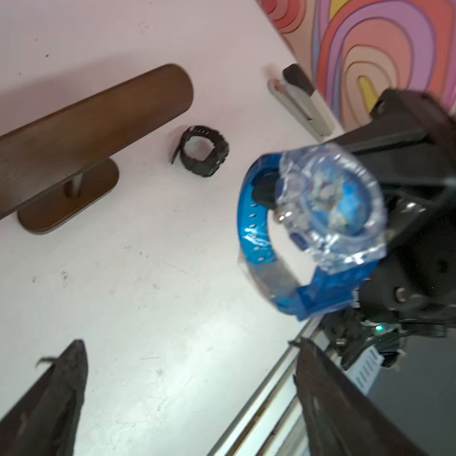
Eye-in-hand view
The forward distance from the fingertips along the approach axis to the dark brown wooden stand @ <37, 156> is 5.3 in.
Measured against the claw, the dark brown wooden stand @ <37, 156> lies left.
